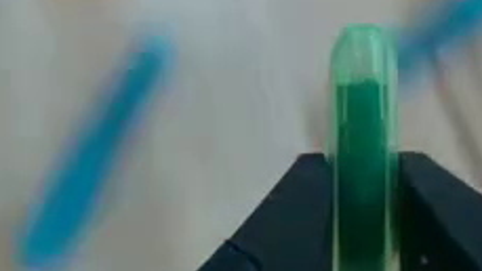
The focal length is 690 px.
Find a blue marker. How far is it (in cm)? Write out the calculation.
Pixel: (72, 194)
Opposite edges: (33, 268), (156, 33)
Apparent size = √((156 - 33)² + (268 - 33)²) = 265 px
Real size ≈ 8.8 cm
Distance from the camera = focal length · real size / apparent size = 690 · 8.8 / 265 = 22.9 cm
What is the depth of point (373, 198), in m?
0.10
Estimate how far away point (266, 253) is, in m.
0.07
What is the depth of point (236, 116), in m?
0.23
